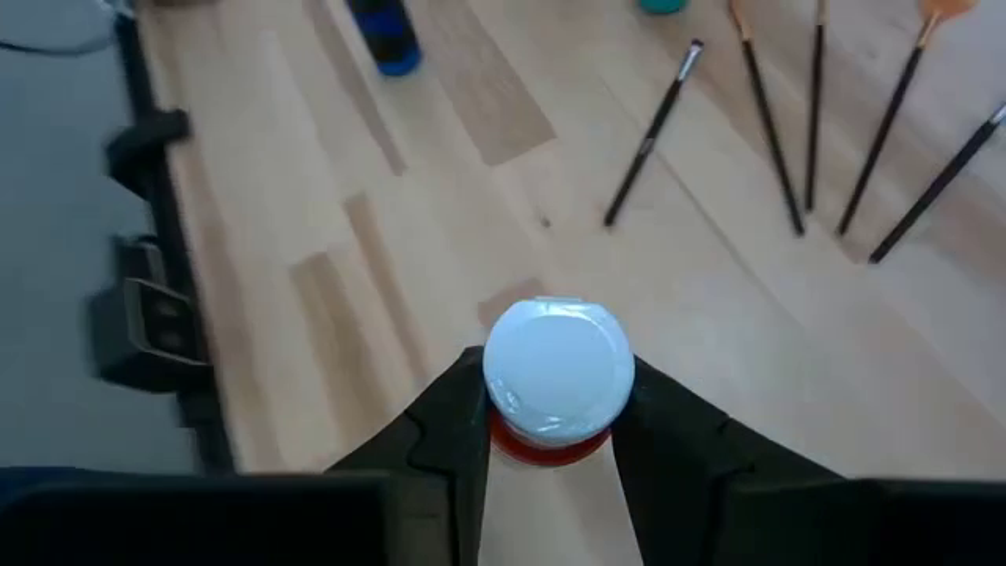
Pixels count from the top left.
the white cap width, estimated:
3cm
